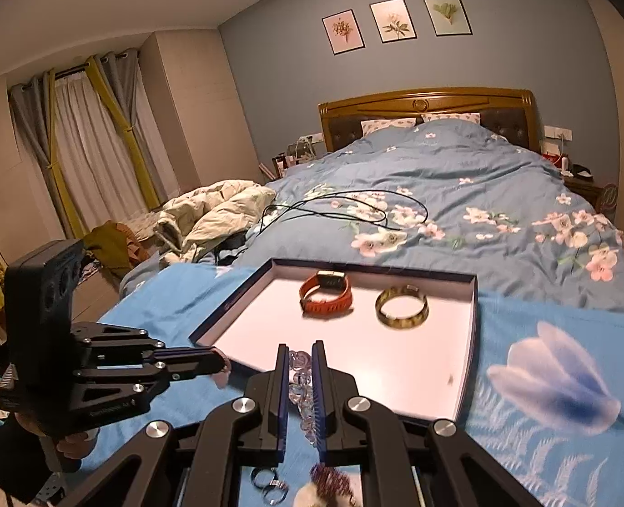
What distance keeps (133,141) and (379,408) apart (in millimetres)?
2852

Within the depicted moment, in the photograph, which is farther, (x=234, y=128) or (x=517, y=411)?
(x=234, y=128)

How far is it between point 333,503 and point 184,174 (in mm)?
2847

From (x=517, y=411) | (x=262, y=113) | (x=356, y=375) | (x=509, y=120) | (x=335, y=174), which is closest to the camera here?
(x=517, y=411)

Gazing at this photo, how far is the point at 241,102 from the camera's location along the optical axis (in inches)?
107.24

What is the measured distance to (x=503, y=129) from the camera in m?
1.529

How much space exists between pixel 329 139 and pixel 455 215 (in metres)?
1.875

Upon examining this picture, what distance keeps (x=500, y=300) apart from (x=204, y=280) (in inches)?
18.80

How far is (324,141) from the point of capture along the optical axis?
2467mm

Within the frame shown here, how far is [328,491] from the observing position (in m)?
0.149

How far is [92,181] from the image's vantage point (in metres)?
1.887

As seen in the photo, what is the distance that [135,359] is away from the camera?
0.175 meters

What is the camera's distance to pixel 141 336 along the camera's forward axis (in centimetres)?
19.0

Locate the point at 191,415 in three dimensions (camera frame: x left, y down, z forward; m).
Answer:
(0.124, 0.165, 0.233)

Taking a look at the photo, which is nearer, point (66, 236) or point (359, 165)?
point (359, 165)

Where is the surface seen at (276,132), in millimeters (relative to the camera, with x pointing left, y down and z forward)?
(354, -1283, 2738)

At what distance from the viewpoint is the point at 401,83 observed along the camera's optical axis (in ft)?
6.181
